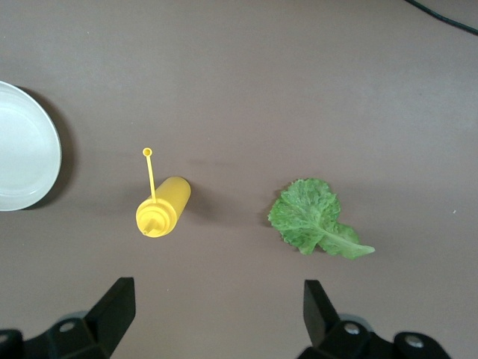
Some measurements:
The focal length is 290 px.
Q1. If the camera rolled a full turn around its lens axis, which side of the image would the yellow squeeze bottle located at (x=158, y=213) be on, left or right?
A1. left

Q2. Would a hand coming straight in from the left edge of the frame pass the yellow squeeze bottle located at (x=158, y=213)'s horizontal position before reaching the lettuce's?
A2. yes

